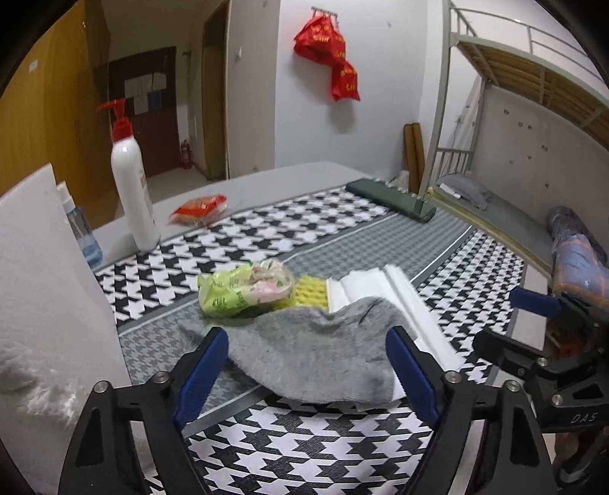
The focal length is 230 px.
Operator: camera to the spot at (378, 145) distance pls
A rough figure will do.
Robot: Around 68 in
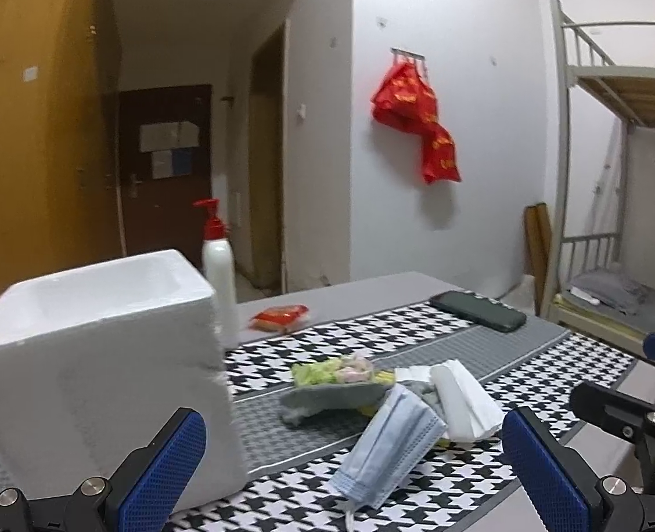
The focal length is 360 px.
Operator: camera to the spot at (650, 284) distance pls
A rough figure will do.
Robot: Around 60 in
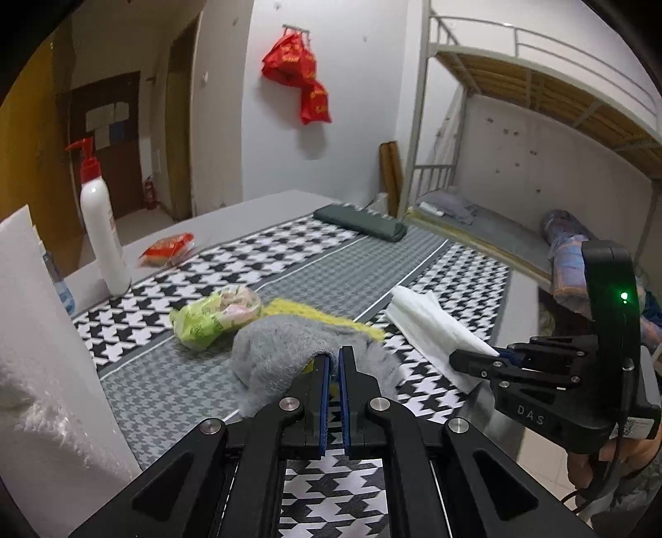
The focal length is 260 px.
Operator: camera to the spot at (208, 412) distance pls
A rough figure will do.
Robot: Around 6 in
